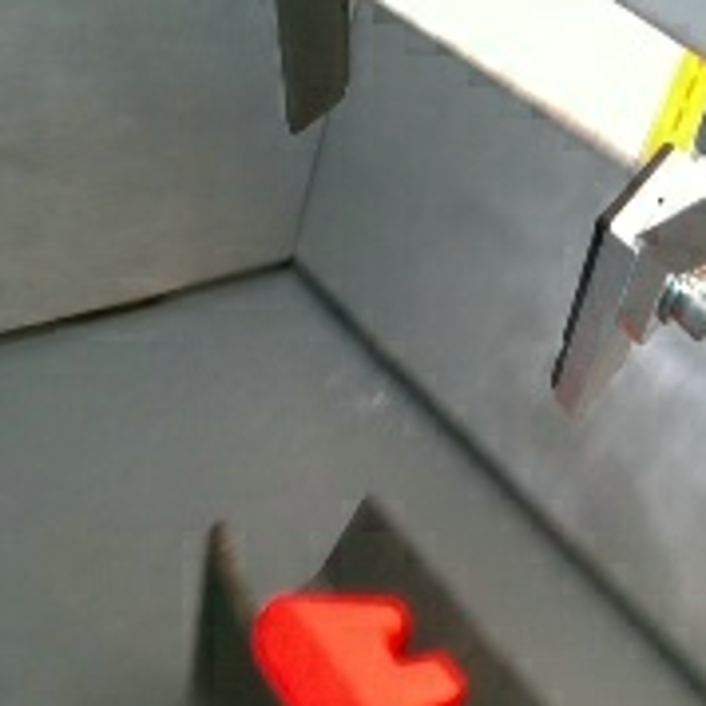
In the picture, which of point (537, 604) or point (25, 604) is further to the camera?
point (537, 604)

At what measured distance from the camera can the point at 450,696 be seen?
0.264 m

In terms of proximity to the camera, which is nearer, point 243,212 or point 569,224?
point 569,224

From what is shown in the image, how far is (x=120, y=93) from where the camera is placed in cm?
43.8

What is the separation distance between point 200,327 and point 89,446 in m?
0.116

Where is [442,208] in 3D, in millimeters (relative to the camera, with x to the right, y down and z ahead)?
(72, -87, 492)

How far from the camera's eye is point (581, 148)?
47.1 cm

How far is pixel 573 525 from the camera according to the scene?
387 mm

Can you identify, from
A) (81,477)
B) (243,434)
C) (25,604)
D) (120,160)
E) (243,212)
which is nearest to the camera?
(25,604)

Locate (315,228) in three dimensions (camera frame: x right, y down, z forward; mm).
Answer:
(-31, -79, 527)

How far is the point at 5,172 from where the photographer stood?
1.267 feet

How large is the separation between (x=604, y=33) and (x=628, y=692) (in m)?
0.405

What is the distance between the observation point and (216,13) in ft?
1.618

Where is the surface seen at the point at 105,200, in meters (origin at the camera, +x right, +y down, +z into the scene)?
(-0.165, -0.077, 0.425)

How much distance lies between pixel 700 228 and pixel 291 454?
317mm

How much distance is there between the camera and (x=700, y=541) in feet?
1.185

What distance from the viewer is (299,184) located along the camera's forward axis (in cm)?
53.7

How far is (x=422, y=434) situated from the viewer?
434 millimetres

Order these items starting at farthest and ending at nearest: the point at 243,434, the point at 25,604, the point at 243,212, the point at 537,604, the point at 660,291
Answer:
the point at 243,212 > the point at 243,434 > the point at 537,604 > the point at 25,604 > the point at 660,291

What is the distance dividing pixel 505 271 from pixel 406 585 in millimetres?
219

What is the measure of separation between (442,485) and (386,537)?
0.099 m

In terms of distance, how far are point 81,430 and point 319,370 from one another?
0.525 feet

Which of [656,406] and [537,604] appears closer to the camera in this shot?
[537,604]
